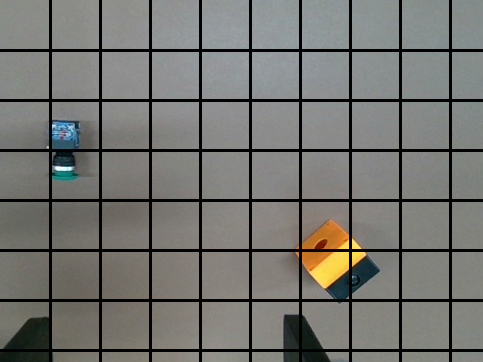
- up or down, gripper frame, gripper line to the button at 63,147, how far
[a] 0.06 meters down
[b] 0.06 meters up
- b
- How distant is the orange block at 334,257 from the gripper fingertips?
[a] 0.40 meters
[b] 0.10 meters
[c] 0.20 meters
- a
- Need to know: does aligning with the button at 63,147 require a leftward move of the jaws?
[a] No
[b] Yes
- b
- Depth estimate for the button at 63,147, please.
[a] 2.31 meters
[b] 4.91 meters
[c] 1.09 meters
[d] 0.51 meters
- d
